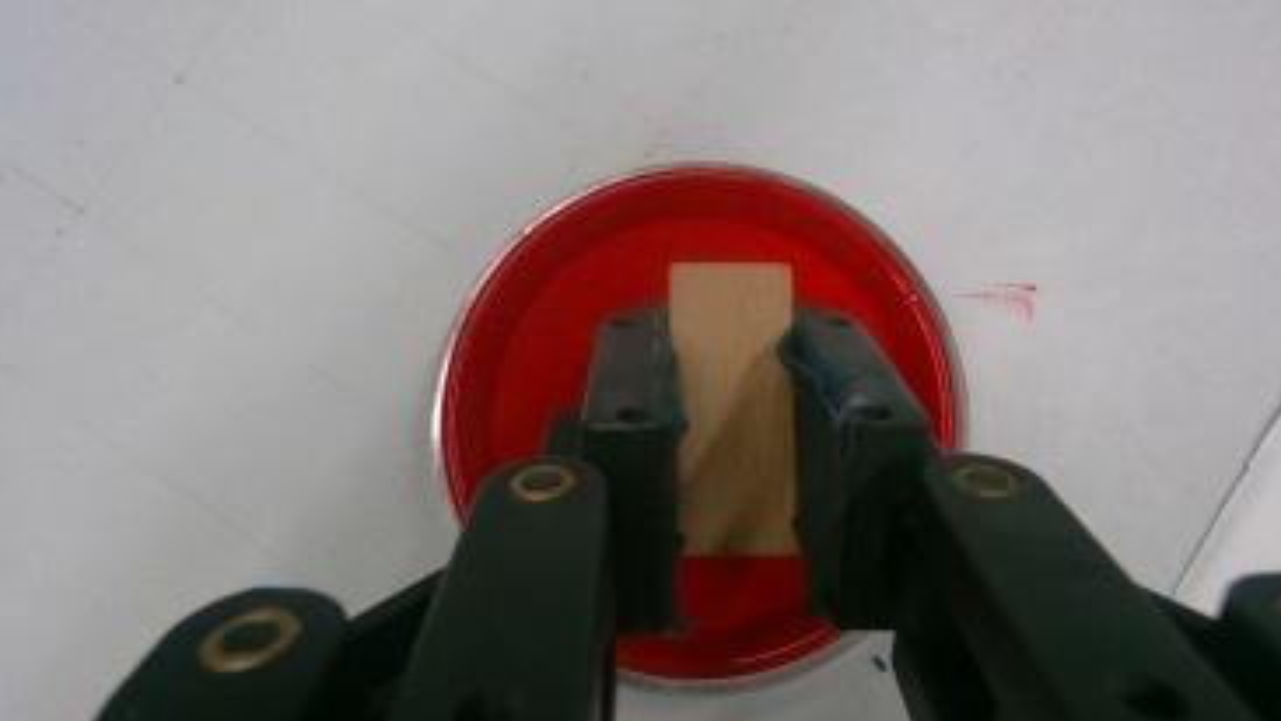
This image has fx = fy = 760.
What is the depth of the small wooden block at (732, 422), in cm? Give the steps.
True span ≈ 3.8 cm
Endpoints: (730, 263), (735, 553)
Span in the image = √((735 − 730)² + (553 − 263)²) = 290 px
Depth = focal length × true span ÷ span in the image = 760 × 3.8 ÷ 290 = 10.0 cm
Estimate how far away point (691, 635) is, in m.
0.109
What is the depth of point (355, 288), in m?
0.132
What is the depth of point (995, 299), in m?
0.126
